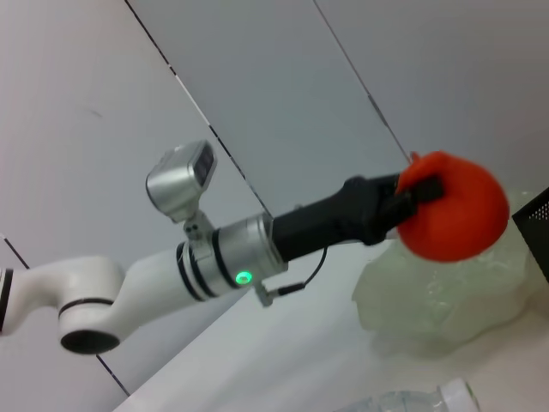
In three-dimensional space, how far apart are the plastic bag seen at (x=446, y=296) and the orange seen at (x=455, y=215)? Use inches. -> About 6.2 inches
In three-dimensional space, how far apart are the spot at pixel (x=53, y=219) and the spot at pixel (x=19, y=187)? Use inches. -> About 2.8 inches
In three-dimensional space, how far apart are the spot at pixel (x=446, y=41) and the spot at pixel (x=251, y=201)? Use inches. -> About 21.4 inches
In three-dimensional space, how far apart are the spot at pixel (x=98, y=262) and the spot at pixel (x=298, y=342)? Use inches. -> About 11.0 inches
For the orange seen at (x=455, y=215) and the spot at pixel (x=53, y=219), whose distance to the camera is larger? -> The spot at pixel (x=53, y=219)
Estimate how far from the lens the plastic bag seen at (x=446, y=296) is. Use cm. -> About 53.5 centimetres
